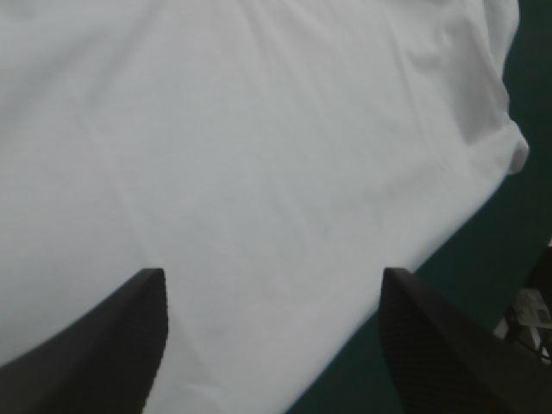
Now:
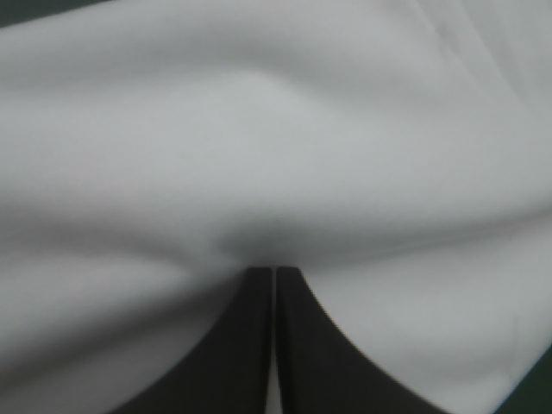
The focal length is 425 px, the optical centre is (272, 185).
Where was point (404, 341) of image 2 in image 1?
[255, 23]
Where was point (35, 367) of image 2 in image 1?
out of view
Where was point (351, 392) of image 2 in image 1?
on the gripper
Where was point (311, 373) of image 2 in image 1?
on the gripper
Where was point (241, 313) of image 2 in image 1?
on the gripper
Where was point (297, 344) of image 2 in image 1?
on the gripper
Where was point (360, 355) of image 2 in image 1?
on the gripper
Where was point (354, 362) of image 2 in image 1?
on the gripper
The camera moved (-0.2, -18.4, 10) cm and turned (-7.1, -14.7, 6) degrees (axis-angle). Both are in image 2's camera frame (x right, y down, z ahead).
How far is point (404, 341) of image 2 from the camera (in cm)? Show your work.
Match in image 1: (255, 23)
Lens distortion: small
Without the rotation = (255, 23) rotated by (7.1, 14.7, -6) degrees = (346, -48)
Parallax in y = -48 − 341 = -389 px
Pixels from centre = -48 − 185 = -233 px
Depth = (focal length × move down − pixels from centre × move ahead) / parallax = (425 × (-18.4) − (-233) × 10) / (-389) = (-7820 − (-2330)) / (-389) = -5490 / (-389) = 14.1 cm
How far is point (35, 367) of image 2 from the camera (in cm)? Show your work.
Match in image 1: out of view, so can't triangulate
Estimated depth ≈ 10.4 cm
